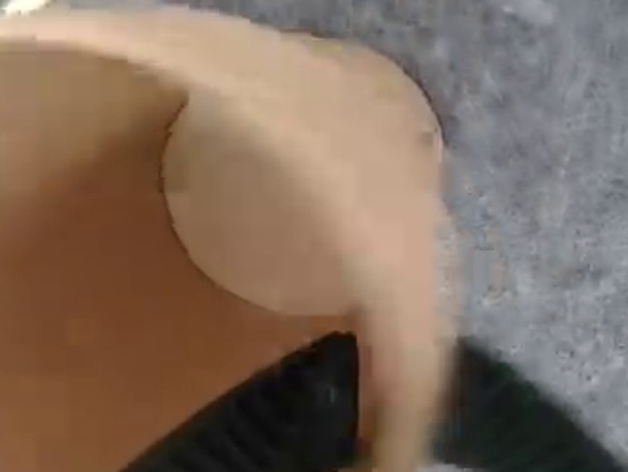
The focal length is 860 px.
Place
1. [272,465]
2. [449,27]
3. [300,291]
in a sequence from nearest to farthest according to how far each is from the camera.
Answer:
1. [272,465]
2. [449,27]
3. [300,291]

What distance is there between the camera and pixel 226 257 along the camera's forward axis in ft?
0.666

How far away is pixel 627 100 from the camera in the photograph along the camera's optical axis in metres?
0.178

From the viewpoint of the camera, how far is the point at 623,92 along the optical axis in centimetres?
17.8

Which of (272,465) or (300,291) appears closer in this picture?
(272,465)

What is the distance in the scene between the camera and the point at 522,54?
0.589ft

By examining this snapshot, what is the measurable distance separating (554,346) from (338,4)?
0.092 metres

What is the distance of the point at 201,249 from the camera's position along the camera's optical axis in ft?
0.666

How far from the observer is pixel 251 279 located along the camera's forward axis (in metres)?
0.204

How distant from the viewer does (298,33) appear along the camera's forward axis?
0.187 m

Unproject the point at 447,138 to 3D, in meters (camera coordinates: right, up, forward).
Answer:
(0.029, 0.022, 0.188)

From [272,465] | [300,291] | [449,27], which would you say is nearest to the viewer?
[272,465]

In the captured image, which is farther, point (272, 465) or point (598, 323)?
point (598, 323)

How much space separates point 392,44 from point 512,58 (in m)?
0.026

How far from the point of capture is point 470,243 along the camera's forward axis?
0.638 ft

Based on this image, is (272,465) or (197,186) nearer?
(272,465)

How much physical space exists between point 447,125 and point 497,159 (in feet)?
0.044

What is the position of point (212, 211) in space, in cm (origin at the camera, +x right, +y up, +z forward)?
(-2.3, 0.6, 19.9)

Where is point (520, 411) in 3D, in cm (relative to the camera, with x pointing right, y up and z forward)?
(2.7, -2.3, 11.2)

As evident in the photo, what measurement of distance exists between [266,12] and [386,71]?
3.0 centimetres

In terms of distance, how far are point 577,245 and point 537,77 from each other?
0.039 m

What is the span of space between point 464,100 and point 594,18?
0.032 m

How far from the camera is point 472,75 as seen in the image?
18.3 centimetres
